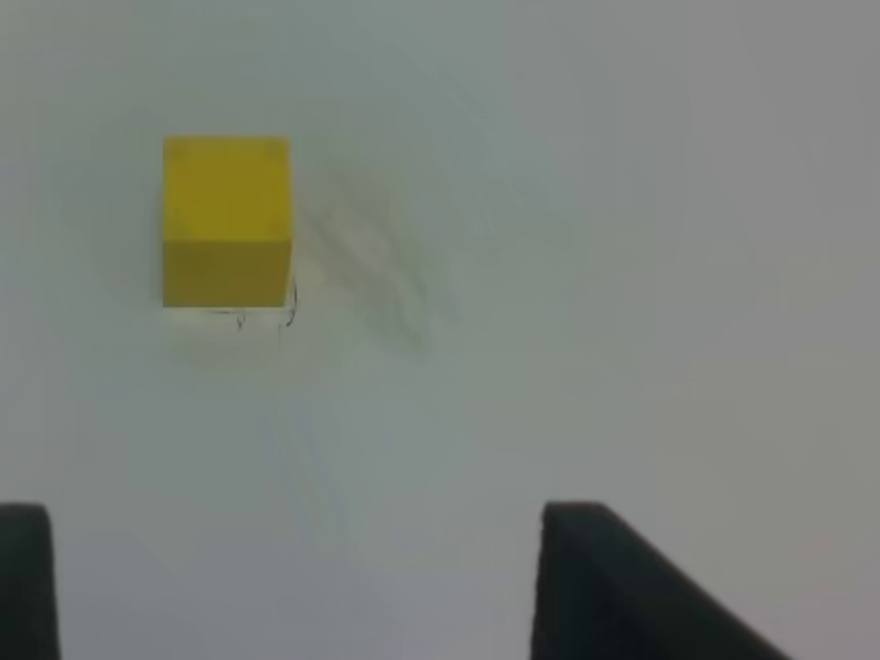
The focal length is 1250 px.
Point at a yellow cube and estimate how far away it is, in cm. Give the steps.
Position in the image: (225, 219)
Endpoints: (228, 137), (228, 310)
Span in the image = 310 − 137 = 173 px
Real span ≈ 5.5 cm
Depth = focal length × real span / span in the image = 1250 × 5.5 / 173 = 39.7 cm
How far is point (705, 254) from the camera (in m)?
0.417
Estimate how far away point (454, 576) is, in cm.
35.4
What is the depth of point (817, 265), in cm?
41.7
